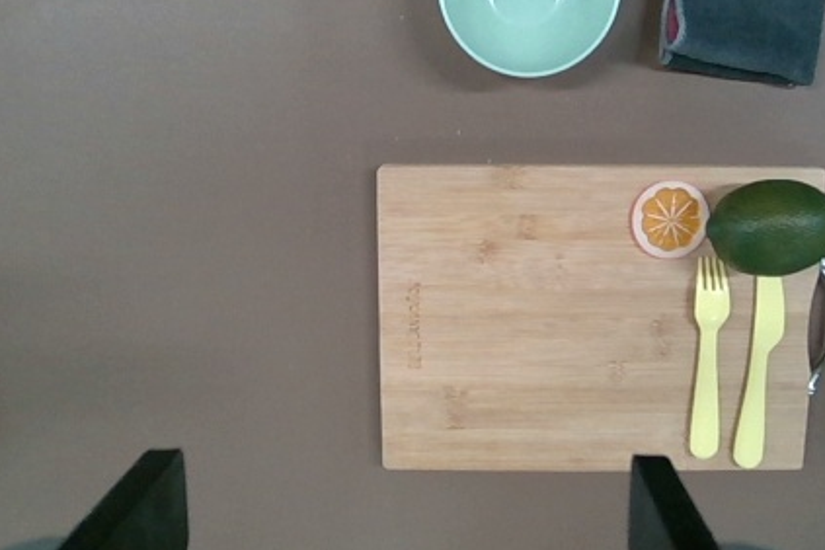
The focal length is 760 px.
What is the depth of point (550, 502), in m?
0.604
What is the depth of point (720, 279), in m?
0.553
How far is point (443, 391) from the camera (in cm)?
57.8
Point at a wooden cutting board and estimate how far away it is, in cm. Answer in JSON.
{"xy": [539, 313], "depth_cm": 56.7}
